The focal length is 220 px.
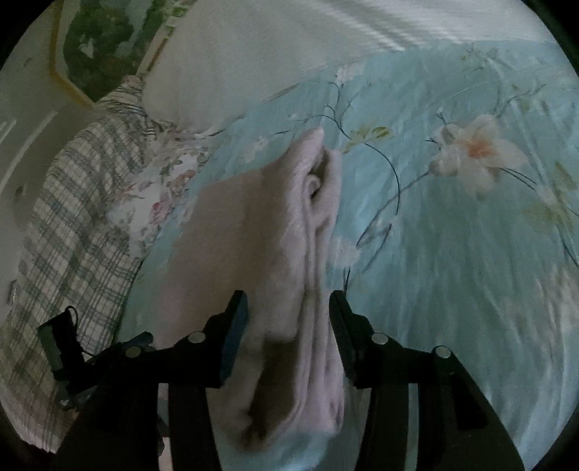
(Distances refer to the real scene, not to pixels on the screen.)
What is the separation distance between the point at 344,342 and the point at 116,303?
652 mm

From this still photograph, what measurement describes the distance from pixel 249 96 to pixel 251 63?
3.75 inches

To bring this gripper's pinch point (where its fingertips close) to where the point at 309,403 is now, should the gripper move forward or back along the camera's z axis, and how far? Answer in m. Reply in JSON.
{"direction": "back", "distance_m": 0.026}

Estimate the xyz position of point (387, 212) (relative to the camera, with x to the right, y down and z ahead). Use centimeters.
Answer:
(8.4, -2.1, 17.1)

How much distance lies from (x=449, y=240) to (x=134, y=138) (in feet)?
2.89

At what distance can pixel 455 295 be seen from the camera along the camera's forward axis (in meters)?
0.10

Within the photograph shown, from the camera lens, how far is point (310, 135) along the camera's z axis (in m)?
0.20

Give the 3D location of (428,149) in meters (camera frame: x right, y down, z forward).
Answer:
(0.134, -0.084, 0.167)

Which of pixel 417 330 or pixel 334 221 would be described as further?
pixel 334 221

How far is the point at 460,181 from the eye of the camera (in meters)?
0.13

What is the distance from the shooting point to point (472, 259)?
101mm

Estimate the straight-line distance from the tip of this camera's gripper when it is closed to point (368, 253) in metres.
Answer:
0.08

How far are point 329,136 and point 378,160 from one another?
0.09 meters

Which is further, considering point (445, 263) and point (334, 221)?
point (334, 221)

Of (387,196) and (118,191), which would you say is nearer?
(387,196)

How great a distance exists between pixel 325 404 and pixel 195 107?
70.6 cm

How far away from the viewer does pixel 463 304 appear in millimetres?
92

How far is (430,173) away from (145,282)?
0.57m

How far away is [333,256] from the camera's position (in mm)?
180

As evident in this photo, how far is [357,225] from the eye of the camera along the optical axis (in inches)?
7.28

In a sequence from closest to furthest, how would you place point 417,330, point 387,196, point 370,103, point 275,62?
1. point 417,330
2. point 387,196
3. point 370,103
4. point 275,62

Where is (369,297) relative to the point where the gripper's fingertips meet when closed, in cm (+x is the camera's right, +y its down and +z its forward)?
(5.7, 0.4, 1.5)

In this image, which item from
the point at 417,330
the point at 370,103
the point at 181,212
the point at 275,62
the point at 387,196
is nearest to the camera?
the point at 417,330

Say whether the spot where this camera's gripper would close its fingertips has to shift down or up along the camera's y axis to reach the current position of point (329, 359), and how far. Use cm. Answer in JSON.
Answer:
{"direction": "down", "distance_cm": 3.9}

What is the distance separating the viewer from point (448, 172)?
143 mm

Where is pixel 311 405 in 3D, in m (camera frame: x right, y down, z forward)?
(0.015, 0.097, 0.103)

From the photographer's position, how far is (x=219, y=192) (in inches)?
11.44
